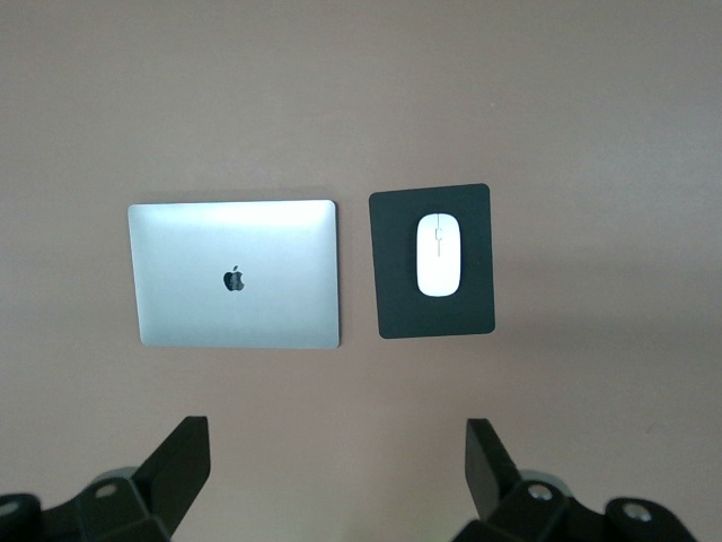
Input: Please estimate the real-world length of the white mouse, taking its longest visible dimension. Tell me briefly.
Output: Maybe 113 millimeters.
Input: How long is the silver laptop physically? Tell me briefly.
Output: It's 306 millimeters long.
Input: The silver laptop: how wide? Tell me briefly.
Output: Something like 210 millimeters.
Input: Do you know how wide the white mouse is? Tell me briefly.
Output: Roughly 58 millimeters.
